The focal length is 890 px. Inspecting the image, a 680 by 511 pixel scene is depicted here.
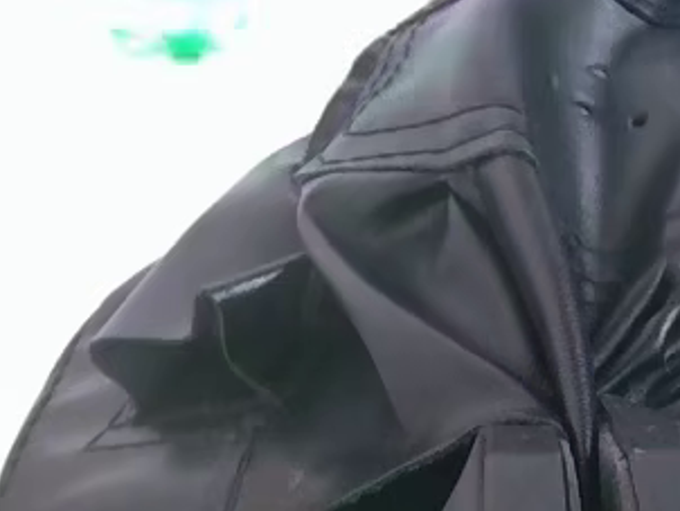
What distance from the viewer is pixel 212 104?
38.2cm

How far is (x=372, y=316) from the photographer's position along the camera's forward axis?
117 mm

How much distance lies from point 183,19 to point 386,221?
29.8 cm

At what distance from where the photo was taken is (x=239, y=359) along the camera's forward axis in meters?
0.14

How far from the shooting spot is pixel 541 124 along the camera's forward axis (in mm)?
127

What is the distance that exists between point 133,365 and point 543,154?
7.2 centimetres

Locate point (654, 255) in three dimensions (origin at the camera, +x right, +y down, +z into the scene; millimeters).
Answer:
(46, 0, 127)

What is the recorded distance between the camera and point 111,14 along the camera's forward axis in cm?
40.3

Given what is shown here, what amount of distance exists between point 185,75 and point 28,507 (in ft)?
0.96

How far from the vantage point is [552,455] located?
3.02 inches

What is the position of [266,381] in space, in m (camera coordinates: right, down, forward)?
(-0.011, 0.019, 0.136)

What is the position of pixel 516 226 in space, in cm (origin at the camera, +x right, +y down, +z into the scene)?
(2.2, -0.4, 11.2)

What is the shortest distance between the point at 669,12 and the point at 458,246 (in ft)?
0.23

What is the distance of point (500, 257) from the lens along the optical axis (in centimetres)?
11.3

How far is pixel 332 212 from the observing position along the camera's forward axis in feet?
0.41

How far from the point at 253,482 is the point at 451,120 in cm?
5.9

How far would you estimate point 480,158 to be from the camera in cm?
11.8
